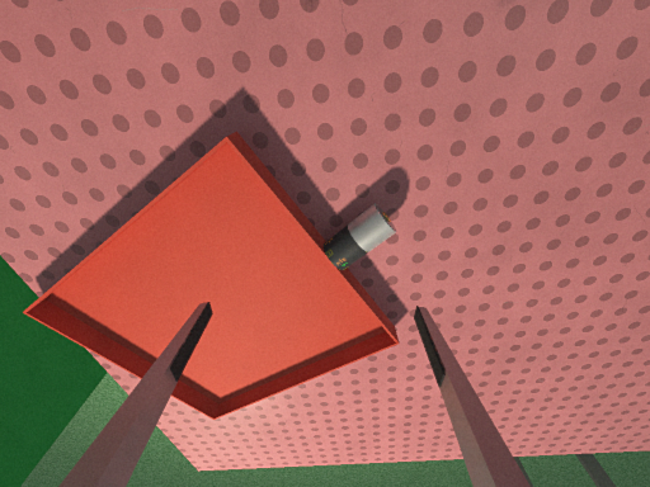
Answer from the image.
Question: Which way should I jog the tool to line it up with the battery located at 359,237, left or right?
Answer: right

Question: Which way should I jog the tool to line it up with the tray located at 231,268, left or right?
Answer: left

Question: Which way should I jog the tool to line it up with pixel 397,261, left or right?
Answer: right

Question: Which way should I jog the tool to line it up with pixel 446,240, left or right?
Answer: right

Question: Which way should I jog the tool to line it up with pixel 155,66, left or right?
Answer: left

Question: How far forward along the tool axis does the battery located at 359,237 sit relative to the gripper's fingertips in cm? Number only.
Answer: 7.6

